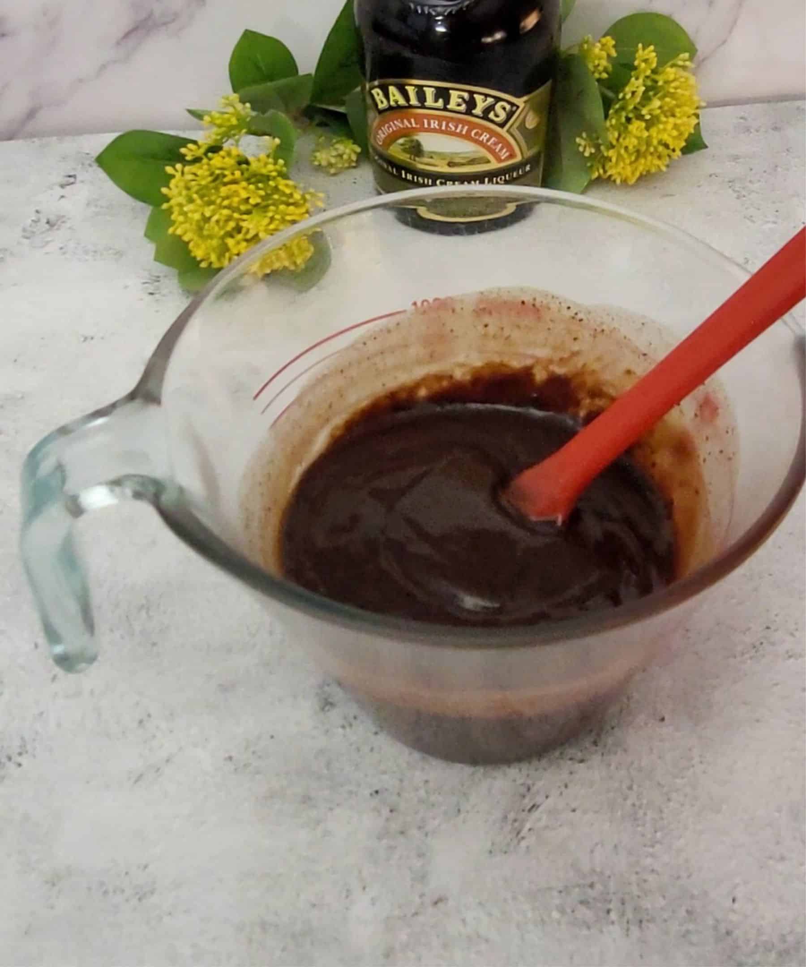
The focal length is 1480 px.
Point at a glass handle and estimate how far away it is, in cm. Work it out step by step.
Pixel: (73, 492)
Opposite edges: (53, 659), (121, 400)
Size in the image = sqrt((121 - 53)**2 + (659 - 400)**2) = 268 px
Real size ~ 6.9 cm
Distance from the camera = focal length * real size / size in the image = 1480 * 6.9 / 268 = 38.1 cm
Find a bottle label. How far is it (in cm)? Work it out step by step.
Pixel: (454, 134)
Opposite edges: (369, 130), (545, 138)
Size in the image = sqrt((545 - 369)**2 + (138 - 130)**2) = 176 px
Real size ~ 6.4 cm
Distance from the camera = focal length * real size / size in the image = 1480 * 6.4 / 176 = 53.8 cm
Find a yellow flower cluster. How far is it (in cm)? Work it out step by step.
Pixel: (238, 206)
Opposite edges: (170, 183), (311, 245)
Size in the image = sqrt((311 - 170)**2 + (245 - 183)**2) = 154 px
Real size ~ 5.7 cm
Distance from the camera = focal length * real size / size in the image = 1480 * 5.7 / 154 = 54.8 cm
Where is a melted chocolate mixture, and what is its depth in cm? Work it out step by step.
Pixel: (458, 522)
Opposite edges: (292, 499), (672, 531)
Size in the image = sqrt((672 - 292)**2 + (531 - 499)**2) = 381 px
Real size ~ 11.6 cm
Distance from the camera = focal length * real size / size in the image = 1480 * 11.6 / 381 = 45.1 cm
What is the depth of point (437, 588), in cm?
42.5
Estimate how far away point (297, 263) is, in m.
0.453
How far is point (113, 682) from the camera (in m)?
0.462
